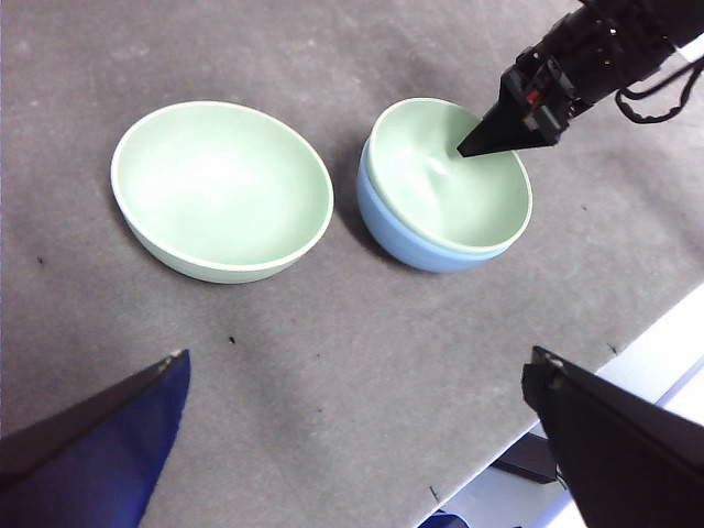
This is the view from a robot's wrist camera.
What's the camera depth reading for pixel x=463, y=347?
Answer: ~38.1 cm
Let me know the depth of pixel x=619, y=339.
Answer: ~44.3 cm
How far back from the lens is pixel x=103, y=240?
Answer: ~32.8 cm
